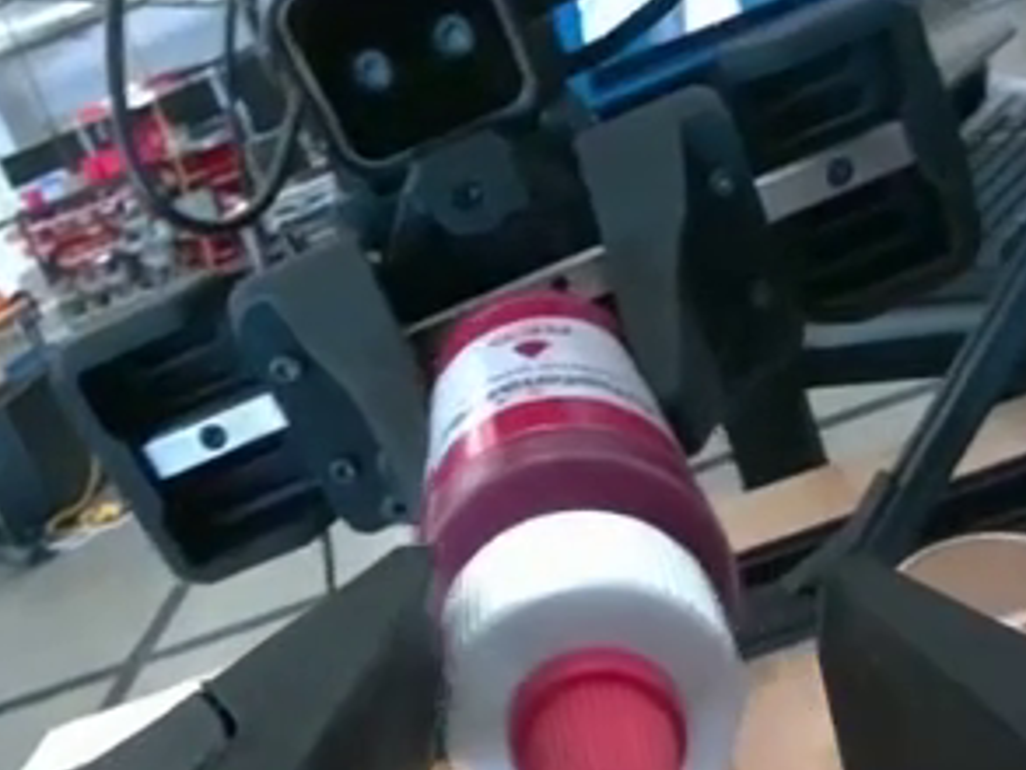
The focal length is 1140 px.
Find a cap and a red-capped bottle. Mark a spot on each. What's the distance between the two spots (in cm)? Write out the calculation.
Cap: pixel (600, 736), depth ≈ 9.3 cm
Red-capped bottle: pixel (583, 561), depth ≈ 10.2 cm
Offset across the image ≈ 1.3 cm
Depth offset = 10.2 − 9.3 = 0.9 cm
Distance = √(offset across the image² + depth offset²) = √(1.3² + 0.9²) = 1.6 cm
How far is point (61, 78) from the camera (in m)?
4.92
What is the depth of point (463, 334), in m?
0.18
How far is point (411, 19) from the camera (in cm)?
22.8
